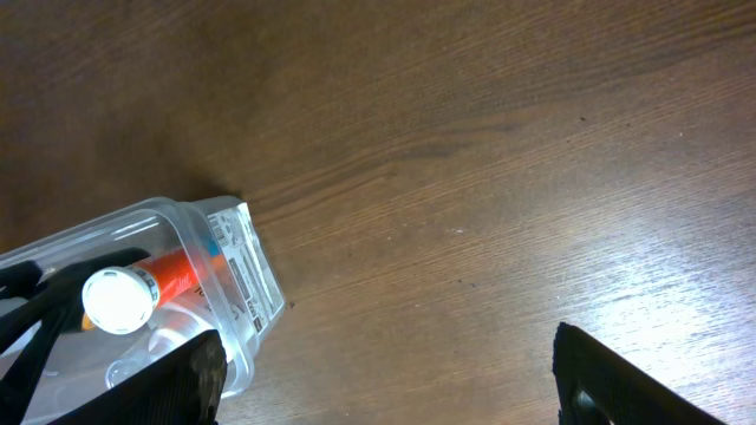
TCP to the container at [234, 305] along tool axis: 131mm
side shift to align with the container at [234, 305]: 93mm to the left
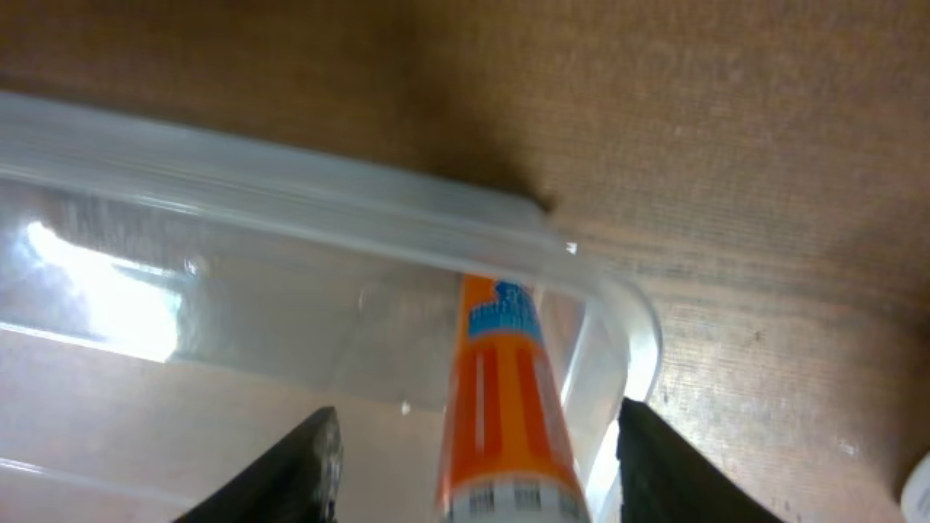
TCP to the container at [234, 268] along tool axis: 117mm
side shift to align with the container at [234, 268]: 102mm to the left
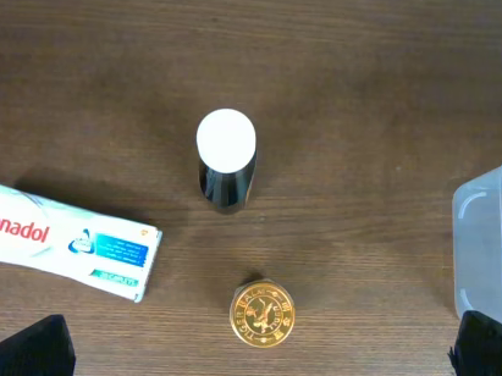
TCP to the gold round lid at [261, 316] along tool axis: 114mm
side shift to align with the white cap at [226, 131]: 20mm to the left
